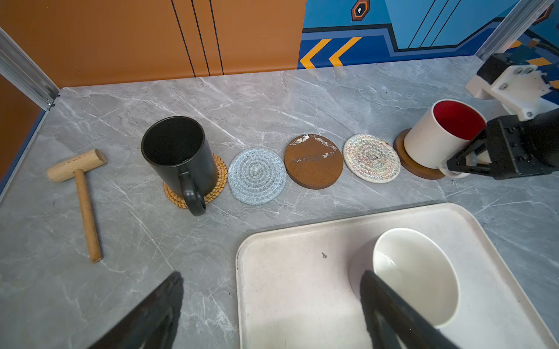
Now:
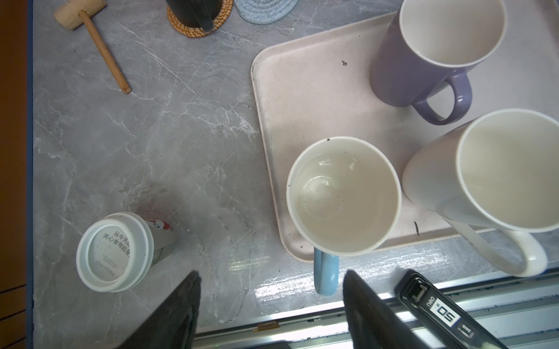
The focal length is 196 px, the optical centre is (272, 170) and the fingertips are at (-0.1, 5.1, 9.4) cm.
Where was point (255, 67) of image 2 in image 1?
[240, 252]
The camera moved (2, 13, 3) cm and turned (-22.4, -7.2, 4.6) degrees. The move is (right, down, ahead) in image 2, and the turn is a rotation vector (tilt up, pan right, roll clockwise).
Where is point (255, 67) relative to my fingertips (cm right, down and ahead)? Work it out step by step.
Same point in image 1: (240, 252)
Lens distortion: small, but non-square pixels can throw off triangulation
Estimated depth ~ 27.4 cm
Right of the camera ~ -2.4 cm
Down from the camera ~ -13.5 cm
From the fingertips = (right, down, depth) - fingertips = (-2.4, -13.5, 27.4) - (-0.1, 5.1, 9.4) = (-2.3, -18.6, 18.0) cm
Is that point where the fingertips would close? no
